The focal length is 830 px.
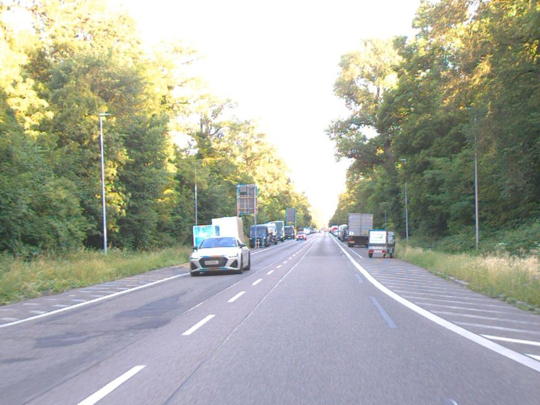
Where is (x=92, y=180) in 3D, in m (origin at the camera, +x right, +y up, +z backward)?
(-11.31, 1.32, -54.68)

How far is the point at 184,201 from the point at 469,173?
3262 cm

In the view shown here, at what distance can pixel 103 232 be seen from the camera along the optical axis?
59175mm

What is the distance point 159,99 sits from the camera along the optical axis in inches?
2663

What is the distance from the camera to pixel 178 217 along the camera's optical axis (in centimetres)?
6927

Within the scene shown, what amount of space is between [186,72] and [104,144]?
59.0 feet

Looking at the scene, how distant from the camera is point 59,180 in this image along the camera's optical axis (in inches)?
1636

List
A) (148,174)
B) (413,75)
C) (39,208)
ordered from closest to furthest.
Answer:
(39,208)
(148,174)
(413,75)

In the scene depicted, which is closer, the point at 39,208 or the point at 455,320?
the point at 455,320

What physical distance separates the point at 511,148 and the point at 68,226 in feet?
74.4

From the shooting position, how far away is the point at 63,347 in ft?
39.1

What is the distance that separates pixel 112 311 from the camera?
57.3ft

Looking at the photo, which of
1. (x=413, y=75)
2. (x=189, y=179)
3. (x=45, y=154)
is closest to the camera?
(x=45, y=154)

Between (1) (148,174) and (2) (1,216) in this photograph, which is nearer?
(2) (1,216)

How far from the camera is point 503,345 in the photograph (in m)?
11.1

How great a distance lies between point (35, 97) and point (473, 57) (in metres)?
26.3

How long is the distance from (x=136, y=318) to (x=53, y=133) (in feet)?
138

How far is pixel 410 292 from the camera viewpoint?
70.4ft

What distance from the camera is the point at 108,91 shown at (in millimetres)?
62585

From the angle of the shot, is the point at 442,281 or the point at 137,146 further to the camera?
the point at 137,146

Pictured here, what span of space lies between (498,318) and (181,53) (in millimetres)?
64668

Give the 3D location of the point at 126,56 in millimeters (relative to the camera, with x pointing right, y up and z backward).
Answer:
(-11758, 11495, -70301)

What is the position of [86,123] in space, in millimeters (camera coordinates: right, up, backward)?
(-12189, 4985, -56871)
